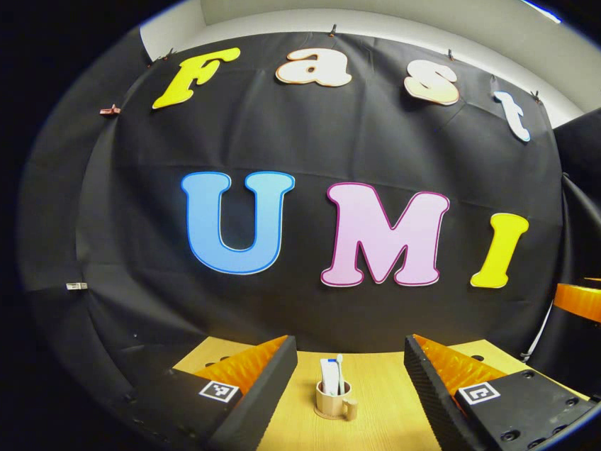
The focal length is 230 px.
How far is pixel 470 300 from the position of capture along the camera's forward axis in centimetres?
55.7

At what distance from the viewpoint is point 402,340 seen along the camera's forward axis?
600 mm

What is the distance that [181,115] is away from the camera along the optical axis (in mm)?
579

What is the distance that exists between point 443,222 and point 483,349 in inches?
23.23

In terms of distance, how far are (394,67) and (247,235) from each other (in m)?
0.79

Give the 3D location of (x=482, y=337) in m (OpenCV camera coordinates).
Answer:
(0.666, 0.492, 0.557)

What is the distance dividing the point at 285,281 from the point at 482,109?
3.085ft

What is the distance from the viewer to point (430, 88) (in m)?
0.54

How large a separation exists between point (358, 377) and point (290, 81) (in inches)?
41.45

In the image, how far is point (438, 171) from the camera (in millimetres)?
559

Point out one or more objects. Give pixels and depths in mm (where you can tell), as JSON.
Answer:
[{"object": "toothbrush", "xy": [340, 376]}, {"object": "cup", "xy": [332, 405], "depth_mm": 353}]

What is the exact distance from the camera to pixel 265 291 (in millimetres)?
610

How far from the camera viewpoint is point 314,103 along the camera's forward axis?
59.0cm

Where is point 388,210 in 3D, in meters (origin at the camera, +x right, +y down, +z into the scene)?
(0.234, -0.049, 0.574)

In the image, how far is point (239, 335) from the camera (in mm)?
660
